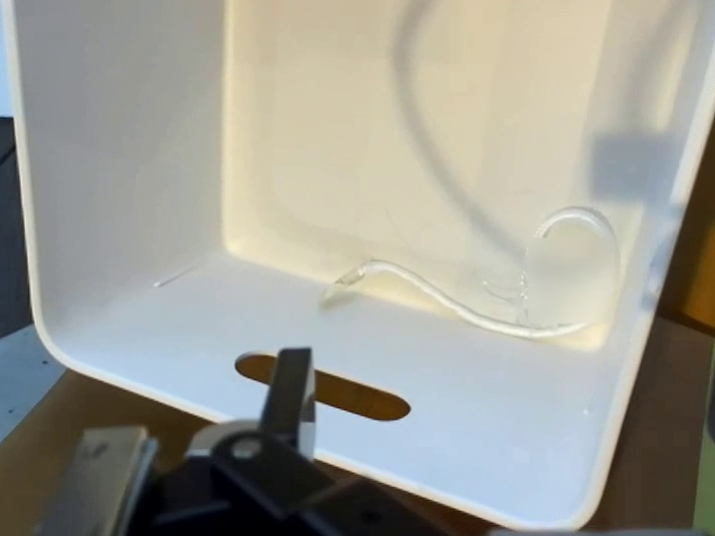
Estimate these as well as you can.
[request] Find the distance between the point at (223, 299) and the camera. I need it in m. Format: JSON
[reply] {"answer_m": 0.46}
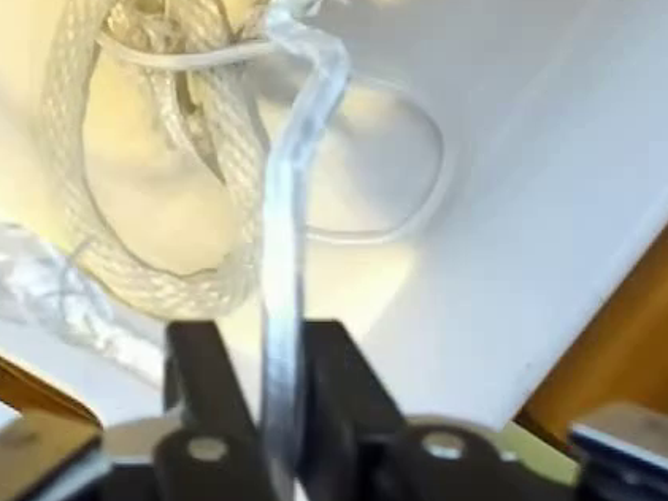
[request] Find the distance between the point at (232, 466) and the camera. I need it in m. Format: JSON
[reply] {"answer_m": 0.12}
